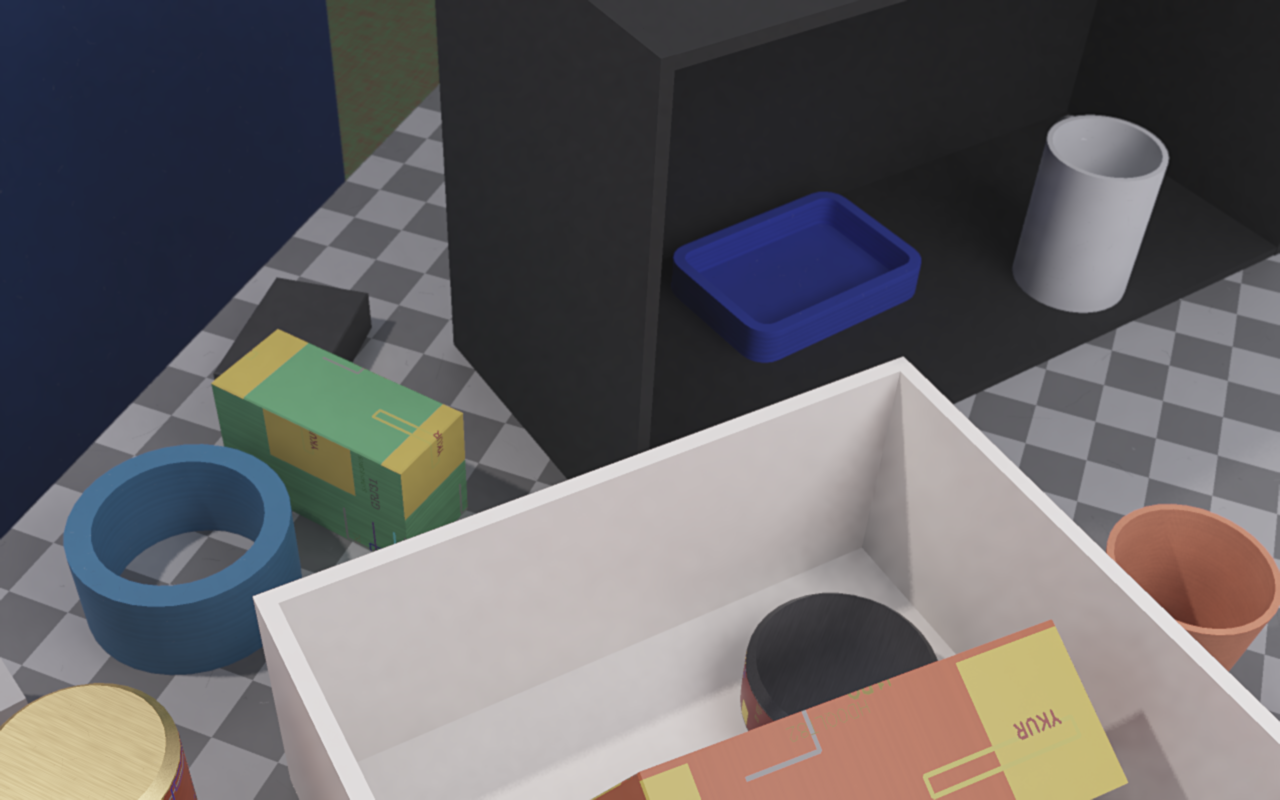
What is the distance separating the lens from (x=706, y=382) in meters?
0.816

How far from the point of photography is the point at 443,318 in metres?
0.856

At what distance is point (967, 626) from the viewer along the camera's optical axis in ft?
2.208

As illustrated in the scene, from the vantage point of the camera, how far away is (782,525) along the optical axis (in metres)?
0.686

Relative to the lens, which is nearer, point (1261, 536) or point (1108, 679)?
point (1108, 679)

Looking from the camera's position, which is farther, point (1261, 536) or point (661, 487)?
point (1261, 536)

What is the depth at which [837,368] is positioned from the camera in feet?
2.721

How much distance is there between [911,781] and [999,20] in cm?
58.9

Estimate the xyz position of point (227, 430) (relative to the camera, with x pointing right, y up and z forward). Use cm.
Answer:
(-20.2, -1.5, 72.7)

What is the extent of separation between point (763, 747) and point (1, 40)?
0.718 metres

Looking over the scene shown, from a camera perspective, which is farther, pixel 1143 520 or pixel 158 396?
pixel 158 396

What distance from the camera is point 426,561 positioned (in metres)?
0.573

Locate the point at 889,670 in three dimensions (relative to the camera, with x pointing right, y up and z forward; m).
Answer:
(0.107, -0.116, 0.637)

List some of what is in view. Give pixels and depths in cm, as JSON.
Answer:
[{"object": "box", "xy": [345, 441], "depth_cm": 68.3}, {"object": "mug", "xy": [1088, 212], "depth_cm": 83.0}]

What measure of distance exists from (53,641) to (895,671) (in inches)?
14.92

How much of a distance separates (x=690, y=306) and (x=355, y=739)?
0.343 meters

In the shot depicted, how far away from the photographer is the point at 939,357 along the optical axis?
0.840 metres

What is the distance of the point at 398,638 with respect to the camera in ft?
1.949
